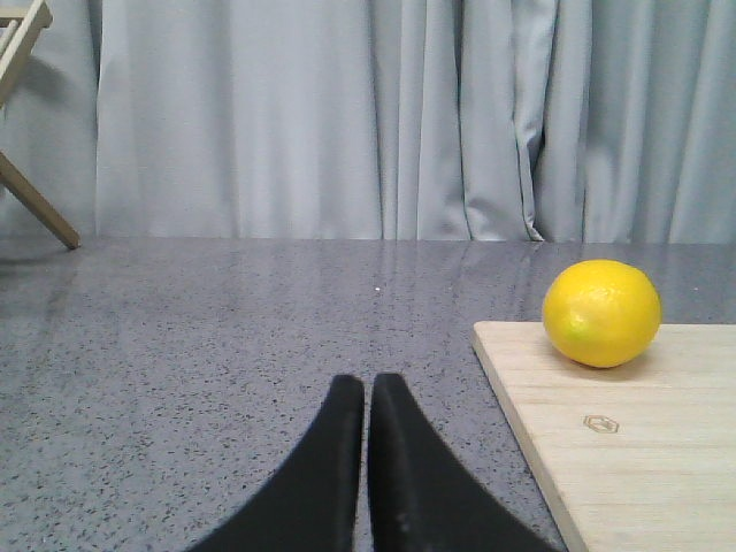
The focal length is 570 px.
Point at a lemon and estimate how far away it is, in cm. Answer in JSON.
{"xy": [602, 313], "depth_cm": 33.0}
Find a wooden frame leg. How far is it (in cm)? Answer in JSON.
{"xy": [35, 196], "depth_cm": 58.9}
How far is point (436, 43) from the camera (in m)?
0.673
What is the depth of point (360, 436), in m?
0.090
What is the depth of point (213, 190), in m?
0.727
